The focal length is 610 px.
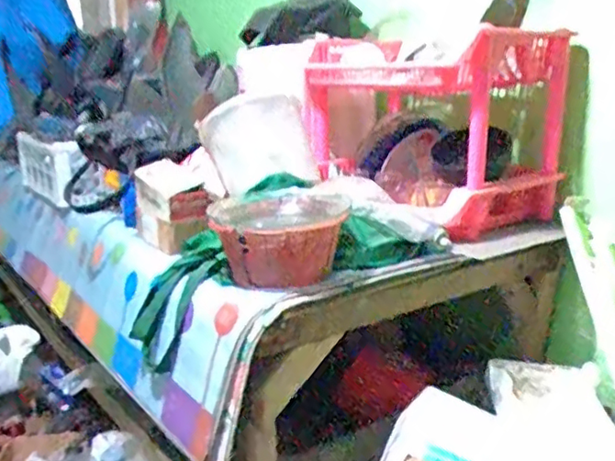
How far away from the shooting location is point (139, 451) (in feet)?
3.727

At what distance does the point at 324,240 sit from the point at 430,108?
0.632 meters

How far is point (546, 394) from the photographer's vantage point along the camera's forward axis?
3.747ft

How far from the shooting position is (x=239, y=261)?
33.79 inches

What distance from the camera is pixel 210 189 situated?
3.500ft

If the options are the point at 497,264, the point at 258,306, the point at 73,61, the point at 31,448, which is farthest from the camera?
the point at 73,61

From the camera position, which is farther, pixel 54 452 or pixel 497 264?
pixel 54 452

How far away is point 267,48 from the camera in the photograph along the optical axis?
1.323 meters

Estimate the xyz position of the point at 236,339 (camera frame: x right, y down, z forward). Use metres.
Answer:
(-0.095, 0.146, 0.815)

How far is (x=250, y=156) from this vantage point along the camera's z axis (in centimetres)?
116.1

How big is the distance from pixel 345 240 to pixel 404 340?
21.2cm

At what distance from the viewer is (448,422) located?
2.807ft

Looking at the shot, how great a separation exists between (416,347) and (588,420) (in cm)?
34.7

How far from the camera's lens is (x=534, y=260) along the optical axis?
3.578 ft

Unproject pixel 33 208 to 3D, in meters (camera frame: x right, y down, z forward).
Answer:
(-0.790, -0.062, 1.756)

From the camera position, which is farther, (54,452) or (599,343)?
(54,452)

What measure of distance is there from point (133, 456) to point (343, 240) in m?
0.595

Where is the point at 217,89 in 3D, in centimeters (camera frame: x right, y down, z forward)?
(-21.9, -34.2, 147.8)

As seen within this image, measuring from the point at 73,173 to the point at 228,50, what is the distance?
924 mm

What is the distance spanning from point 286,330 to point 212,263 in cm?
18.9

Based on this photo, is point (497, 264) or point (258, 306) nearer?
point (258, 306)

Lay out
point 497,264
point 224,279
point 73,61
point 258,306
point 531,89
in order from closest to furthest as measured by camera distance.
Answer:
point 258,306 < point 224,279 < point 497,264 < point 531,89 < point 73,61

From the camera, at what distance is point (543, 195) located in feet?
3.671
